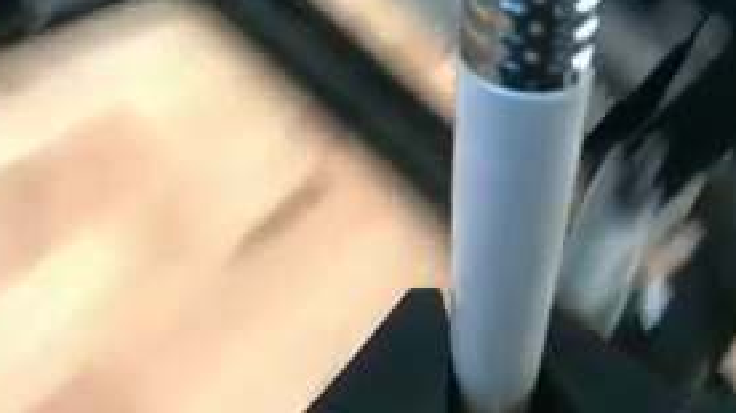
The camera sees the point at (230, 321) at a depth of 380 millimeters.
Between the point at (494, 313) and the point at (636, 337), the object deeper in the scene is the point at (636, 337).
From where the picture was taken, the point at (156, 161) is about 414 millimeters away.
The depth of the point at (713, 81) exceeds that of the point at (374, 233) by 350 millimeters.
